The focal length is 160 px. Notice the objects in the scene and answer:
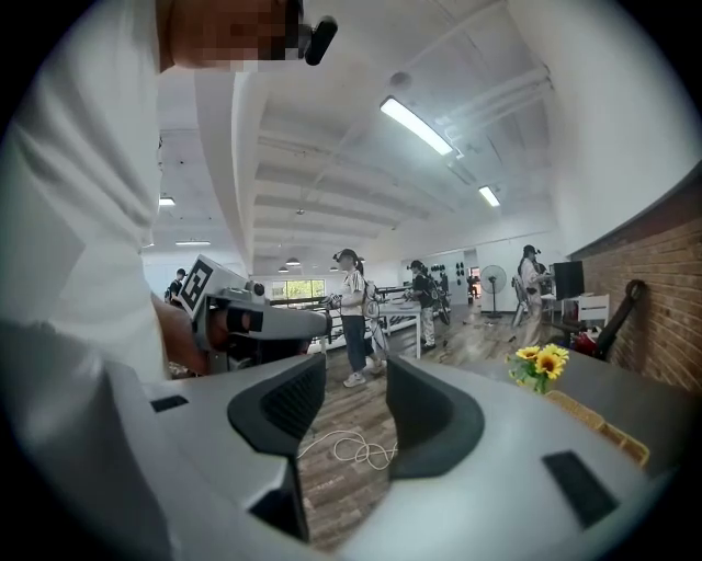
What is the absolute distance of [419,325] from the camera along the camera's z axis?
7.552 feet

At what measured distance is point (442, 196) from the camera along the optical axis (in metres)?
4.06

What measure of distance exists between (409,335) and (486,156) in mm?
3730

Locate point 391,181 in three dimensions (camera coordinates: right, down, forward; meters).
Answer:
(0.799, -2.170, 3.436)

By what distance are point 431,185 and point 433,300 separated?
9.343 feet

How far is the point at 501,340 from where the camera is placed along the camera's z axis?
2252 mm

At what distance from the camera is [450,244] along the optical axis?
15.150 ft

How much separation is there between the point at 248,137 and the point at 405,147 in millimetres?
2447

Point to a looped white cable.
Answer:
(351, 447)

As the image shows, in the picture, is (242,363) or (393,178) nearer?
(242,363)

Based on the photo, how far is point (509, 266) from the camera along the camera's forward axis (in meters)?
3.53

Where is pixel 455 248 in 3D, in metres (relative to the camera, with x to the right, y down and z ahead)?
(3.006, -0.847, 4.522)

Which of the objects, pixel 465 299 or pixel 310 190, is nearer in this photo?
pixel 310 190

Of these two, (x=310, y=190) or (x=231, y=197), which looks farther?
(x=310, y=190)

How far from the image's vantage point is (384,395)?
5.050 feet

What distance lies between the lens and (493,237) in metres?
3.83

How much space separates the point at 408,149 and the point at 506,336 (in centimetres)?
382.4

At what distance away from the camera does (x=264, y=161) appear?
2.43 m
